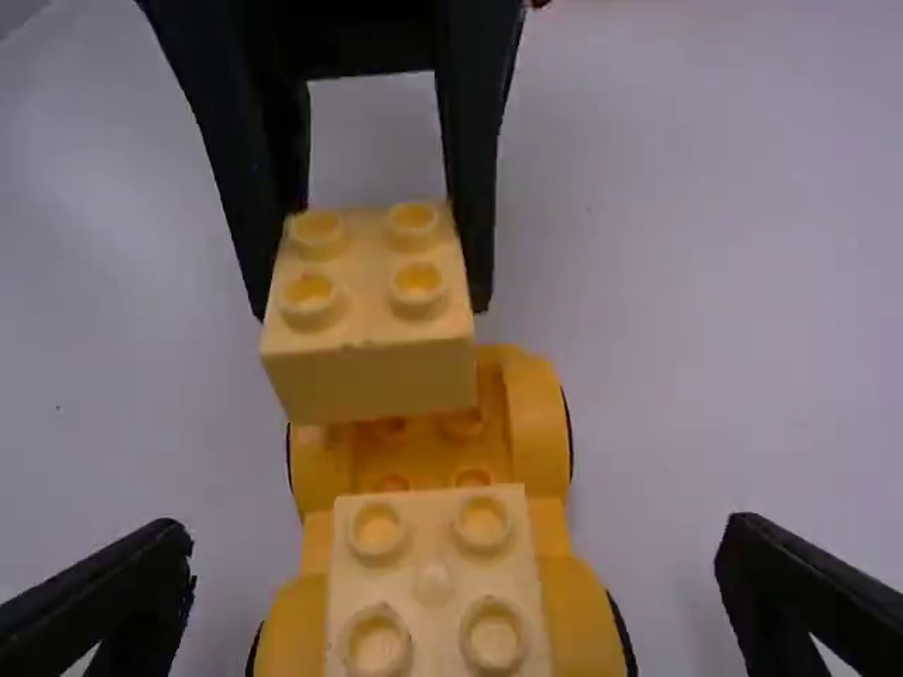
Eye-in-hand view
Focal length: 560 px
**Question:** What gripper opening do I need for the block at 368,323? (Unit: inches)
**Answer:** 1.3

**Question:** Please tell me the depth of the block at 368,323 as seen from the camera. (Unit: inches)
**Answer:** 3.4

